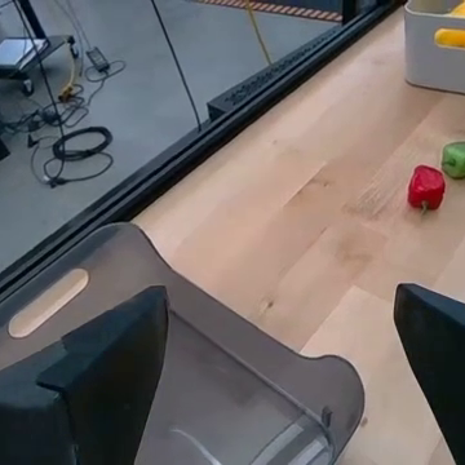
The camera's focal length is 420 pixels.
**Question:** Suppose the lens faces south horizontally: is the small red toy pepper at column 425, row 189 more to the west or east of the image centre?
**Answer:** west

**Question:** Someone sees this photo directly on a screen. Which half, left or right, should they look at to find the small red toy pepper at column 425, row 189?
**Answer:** right

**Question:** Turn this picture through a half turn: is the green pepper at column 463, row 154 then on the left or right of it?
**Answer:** left

